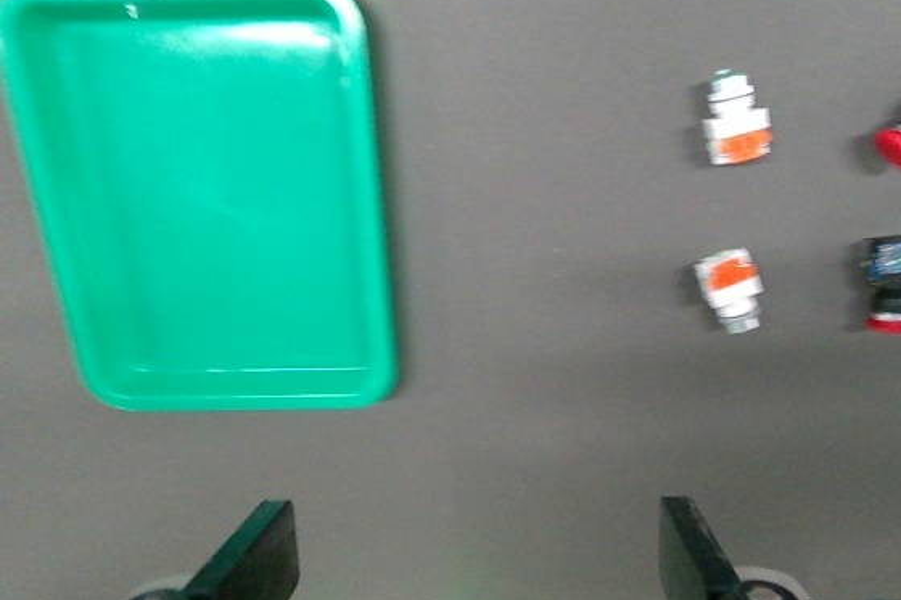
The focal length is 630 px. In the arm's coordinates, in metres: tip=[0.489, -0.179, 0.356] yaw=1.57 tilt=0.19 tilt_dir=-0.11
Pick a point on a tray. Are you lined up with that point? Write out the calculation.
Tray: at (195, 121)
Where the gripper would land: (515, 258)
Offset right in the image ≈ -0.247 m
Offset up in the image ≈ 0.114 m
Image right, in the arm's axes = (cos(yaw), sin(yaw)) = (cos(1.57), sin(1.57)) = (0.001, 1.000)
Image up, in the arm's axes = (-sin(yaw), cos(yaw)) = (-1.000, 0.001)
Move = offset right * image right + offset up * image up = -0.247 * (0.001, 1.000) + 0.114 * (-1.000, 0.001) = (-0.114, -0.247) m
New position = tip + move = (0.489, -0.179) + (-0.114, -0.247) = (0.375, -0.426) m
Distance to move = sqrt((-0.114)^2 + (-0.247)^2) = 0.272 m
Lined up (within 0.02 m)? 0.272 >= 0.02, so no
